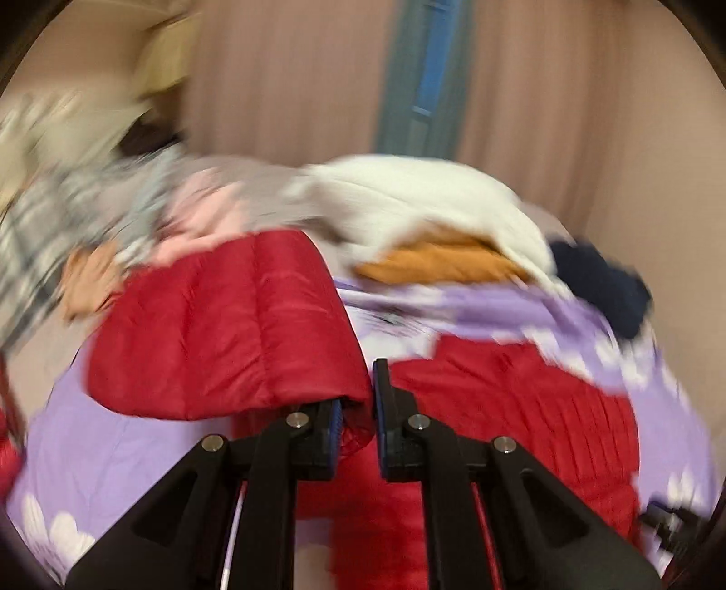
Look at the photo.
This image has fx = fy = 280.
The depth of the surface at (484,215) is 428 mm.
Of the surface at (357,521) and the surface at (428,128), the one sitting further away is the surface at (428,128).
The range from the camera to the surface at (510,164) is 961 mm.
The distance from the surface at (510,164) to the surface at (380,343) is 1027 mm.
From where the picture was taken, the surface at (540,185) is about 1000 mm away.
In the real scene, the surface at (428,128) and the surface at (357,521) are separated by 1130 mm, point to point.
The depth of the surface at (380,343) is 392 mm.
